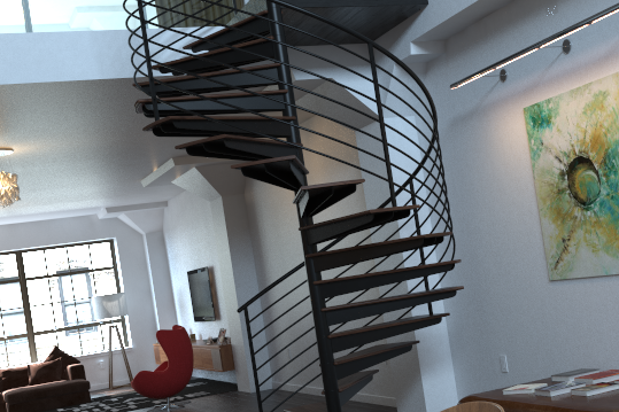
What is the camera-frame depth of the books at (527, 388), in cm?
618.8
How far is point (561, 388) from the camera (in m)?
5.905
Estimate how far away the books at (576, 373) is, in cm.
640.6
